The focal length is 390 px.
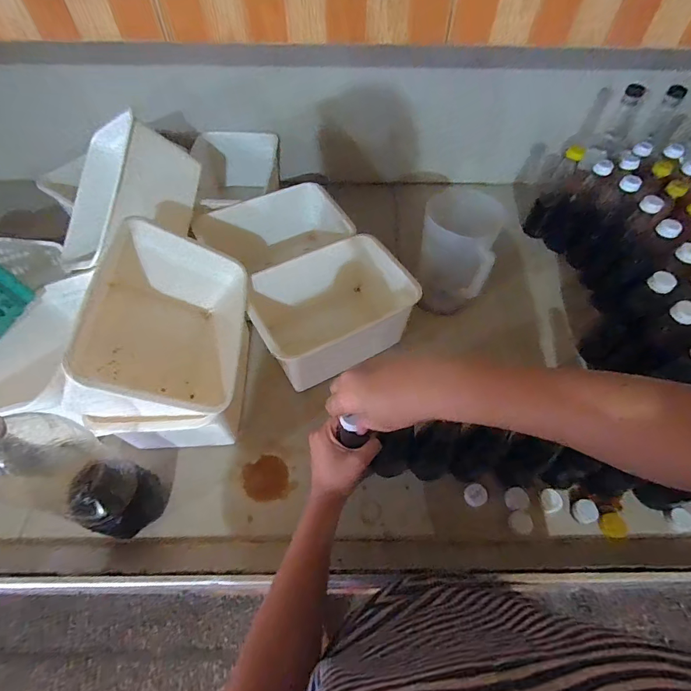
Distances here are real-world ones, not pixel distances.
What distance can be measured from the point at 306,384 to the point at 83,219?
1.749ft

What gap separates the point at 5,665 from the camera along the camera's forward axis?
1.08 m

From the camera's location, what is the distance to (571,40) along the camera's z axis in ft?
1.83

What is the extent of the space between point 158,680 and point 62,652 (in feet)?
0.96

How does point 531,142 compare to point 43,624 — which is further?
point 43,624

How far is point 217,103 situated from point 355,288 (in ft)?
1.87

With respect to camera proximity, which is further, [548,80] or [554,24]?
[548,80]

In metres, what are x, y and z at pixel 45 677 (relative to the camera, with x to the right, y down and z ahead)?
(-0.828, 0.918, 1.069)

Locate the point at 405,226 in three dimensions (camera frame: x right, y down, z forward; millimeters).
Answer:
(150, -296, 960)

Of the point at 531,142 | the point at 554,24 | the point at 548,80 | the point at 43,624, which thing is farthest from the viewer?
the point at 43,624

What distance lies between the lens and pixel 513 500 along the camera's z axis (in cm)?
57.9

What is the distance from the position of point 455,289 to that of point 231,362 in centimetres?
42.2

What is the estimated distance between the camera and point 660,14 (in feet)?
1.73

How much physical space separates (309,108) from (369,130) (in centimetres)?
14.8

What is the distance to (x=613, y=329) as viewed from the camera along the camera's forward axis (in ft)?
2.32

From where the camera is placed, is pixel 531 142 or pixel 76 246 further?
pixel 531 142

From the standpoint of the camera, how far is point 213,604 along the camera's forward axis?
1.19 meters

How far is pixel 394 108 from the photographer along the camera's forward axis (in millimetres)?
885

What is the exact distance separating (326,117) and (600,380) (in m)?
0.86

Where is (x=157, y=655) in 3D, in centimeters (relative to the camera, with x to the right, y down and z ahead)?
(-53.3, 87.9, 109.8)

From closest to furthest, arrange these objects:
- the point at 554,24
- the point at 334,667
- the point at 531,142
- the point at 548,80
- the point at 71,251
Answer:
1. the point at 334,667
2. the point at 554,24
3. the point at 71,251
4. the point at 548,80
5. the point at 531,142

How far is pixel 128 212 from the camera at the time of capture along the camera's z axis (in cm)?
63.3

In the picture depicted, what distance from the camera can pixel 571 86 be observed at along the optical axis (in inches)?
34.13
